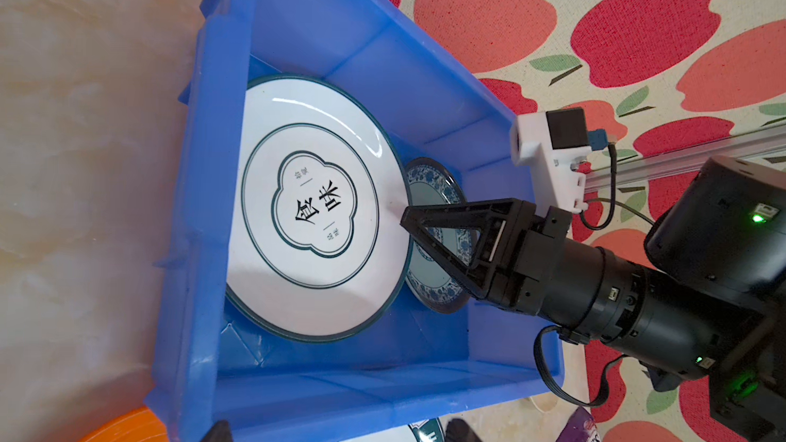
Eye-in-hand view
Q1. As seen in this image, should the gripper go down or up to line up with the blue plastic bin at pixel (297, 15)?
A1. up

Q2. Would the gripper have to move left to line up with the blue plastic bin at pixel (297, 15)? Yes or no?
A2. yes

